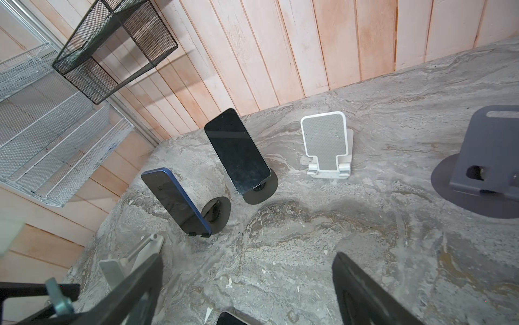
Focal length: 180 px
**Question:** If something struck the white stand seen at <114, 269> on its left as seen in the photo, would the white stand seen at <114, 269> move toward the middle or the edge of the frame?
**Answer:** The middle

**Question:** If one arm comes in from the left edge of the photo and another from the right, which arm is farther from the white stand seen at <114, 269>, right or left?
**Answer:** Right

